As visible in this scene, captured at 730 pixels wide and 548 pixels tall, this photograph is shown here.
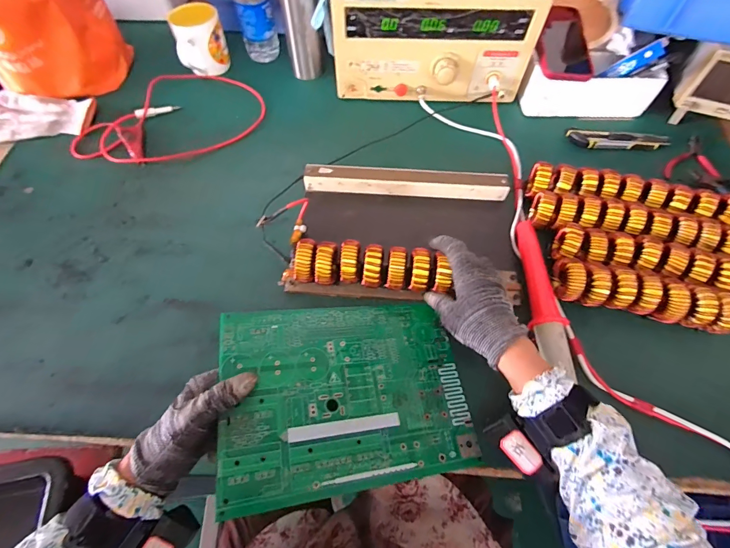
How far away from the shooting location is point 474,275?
370mm

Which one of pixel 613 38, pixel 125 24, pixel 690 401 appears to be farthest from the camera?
pixel 125 24

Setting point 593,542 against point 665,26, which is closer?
point 593,542

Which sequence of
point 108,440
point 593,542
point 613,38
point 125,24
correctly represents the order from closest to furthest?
1. point 593,542
2. point 108,440
3. point 613,38
4. point 125,24

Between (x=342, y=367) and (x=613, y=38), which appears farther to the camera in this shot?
(x=613, y=38)

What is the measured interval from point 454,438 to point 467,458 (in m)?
0.023

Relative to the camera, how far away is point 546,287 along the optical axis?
0.431 meters

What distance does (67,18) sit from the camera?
55.7cm

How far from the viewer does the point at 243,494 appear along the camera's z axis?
11.54 inches

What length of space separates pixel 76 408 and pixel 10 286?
0.197m

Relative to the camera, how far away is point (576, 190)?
49.6 centimetres

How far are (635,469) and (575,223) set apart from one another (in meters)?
0.293

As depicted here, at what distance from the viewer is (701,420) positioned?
44.6 cm

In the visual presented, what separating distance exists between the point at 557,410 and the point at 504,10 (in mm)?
539

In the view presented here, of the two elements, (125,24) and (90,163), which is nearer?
(90,163)

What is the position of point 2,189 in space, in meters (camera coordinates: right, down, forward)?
(-0.548, -0.127, 0.533)

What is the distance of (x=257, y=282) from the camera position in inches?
18.16

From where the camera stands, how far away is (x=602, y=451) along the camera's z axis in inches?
11.68

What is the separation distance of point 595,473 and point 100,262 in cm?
60.2

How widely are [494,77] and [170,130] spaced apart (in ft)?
1.838

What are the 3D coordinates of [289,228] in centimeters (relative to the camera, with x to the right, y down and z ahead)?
(-10.7, -6.4, 49.8)

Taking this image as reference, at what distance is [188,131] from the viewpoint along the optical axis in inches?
24.40

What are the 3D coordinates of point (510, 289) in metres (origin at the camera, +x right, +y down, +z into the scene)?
(0.185, 0.020, 0.449)
